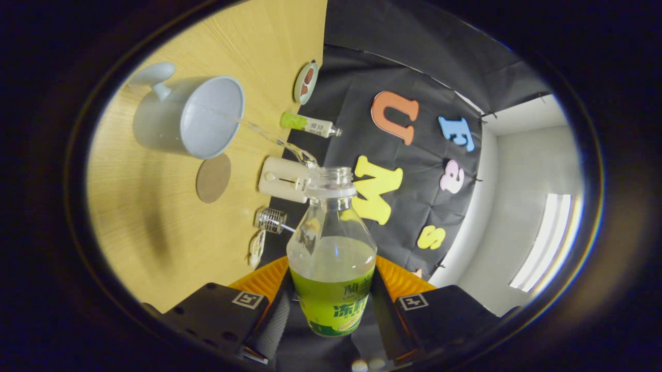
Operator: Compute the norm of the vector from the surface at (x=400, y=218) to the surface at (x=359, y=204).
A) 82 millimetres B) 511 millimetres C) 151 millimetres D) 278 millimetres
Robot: D
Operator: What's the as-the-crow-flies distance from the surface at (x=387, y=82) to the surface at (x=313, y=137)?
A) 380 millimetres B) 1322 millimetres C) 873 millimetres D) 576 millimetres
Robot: D
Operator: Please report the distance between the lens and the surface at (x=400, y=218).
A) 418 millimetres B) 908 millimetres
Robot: B
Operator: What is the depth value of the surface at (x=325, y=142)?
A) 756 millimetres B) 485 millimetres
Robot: A
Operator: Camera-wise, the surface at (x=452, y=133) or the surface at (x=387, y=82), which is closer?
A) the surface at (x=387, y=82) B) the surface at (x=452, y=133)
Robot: A
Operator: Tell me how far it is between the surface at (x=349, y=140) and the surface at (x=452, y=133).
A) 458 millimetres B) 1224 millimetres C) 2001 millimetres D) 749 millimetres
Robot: D
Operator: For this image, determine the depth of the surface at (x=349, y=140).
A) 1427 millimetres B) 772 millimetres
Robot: B
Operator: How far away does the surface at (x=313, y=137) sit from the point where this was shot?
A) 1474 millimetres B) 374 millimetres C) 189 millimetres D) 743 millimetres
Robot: D
